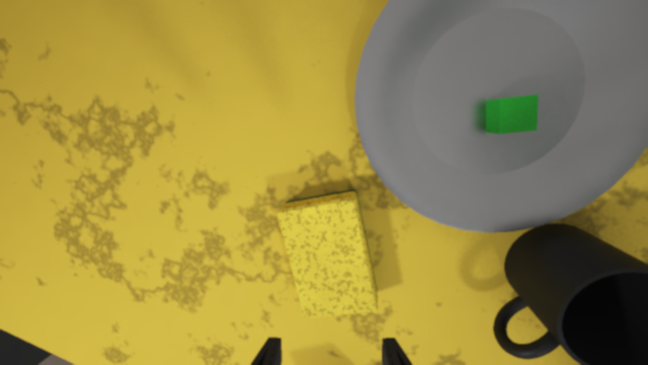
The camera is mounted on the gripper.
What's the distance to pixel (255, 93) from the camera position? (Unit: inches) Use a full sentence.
The camera is separated from pixel (255, 93) by 10.5 inches.

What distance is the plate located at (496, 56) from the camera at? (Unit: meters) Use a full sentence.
Seen from the camera, the plate located at (496, 56) lies at a depth of 0.228 meters.

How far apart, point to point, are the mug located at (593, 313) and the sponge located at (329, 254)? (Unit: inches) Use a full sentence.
Going straight from the mug located at (593, 313) to the sponge located at (329, 254) covers 8.7 inches.

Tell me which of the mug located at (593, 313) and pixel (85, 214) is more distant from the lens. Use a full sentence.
Looking at the mug located at (593, 313) and pixel (85, 214), the one further back is pixel (85, 214).

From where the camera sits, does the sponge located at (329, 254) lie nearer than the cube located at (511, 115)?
No

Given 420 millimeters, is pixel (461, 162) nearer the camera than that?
Yes

